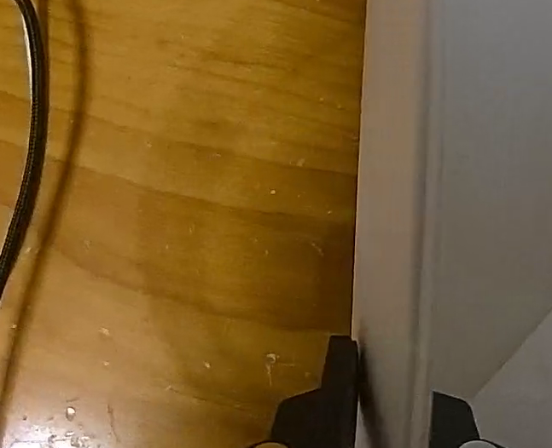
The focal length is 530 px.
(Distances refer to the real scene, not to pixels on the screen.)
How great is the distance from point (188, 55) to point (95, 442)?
0.156m

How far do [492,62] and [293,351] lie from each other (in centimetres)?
14.2

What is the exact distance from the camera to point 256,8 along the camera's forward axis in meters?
0.199

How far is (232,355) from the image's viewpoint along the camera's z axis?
19.3 centimetres

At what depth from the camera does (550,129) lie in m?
0.194

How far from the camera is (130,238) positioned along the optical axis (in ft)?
0.633

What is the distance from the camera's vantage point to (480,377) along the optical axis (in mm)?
186

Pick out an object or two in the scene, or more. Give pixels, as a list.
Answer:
- stiff bin (401,162)

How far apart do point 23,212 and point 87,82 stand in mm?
57

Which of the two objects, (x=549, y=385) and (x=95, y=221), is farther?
(x=95, y=221)

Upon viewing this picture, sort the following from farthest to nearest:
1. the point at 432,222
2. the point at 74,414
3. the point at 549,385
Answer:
the point at 74,414, the point at 549,385, the point at 432,222

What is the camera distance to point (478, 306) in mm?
188

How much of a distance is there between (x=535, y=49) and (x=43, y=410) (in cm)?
25.5

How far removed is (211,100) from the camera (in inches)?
7.75

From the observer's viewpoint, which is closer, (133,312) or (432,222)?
(432,222)

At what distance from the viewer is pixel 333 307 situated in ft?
0.641

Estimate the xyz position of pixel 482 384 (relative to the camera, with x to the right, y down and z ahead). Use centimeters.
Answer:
(7.8, 6.3, 18.5)

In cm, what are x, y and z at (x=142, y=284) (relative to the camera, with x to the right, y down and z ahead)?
(-5.1, 2.3, 19.2)
